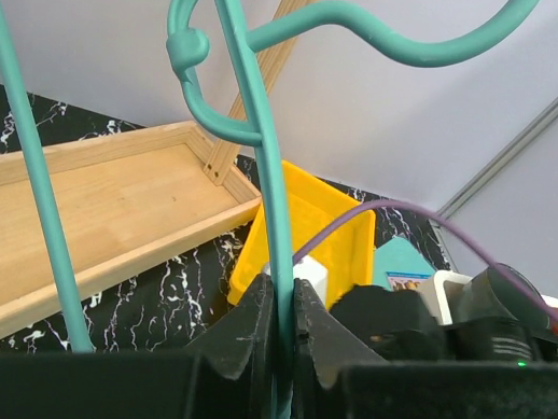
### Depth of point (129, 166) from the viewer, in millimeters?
773 millimeters.

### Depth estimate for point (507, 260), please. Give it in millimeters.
1003 millimeters.

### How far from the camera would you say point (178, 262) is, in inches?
27.0 inches.

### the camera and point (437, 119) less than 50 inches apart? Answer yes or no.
Yes.

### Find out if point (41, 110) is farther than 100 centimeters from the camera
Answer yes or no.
No.

